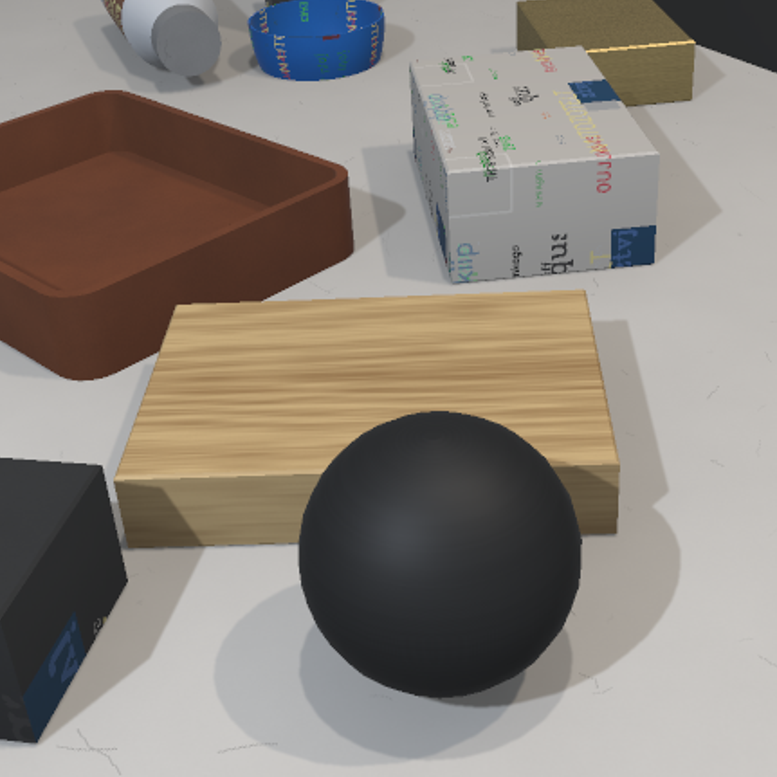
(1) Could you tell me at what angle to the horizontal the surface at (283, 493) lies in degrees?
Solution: 90 degrees.
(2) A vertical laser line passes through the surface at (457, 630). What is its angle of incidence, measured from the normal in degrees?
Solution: 78 degrees.
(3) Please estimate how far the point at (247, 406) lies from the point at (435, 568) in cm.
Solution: 10.8 cm.
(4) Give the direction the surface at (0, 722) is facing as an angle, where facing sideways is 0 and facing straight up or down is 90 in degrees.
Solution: 0 degrees.
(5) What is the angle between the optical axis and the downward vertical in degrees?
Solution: 58 degrees.
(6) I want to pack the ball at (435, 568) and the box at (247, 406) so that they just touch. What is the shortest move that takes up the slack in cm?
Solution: 1.1 cm.
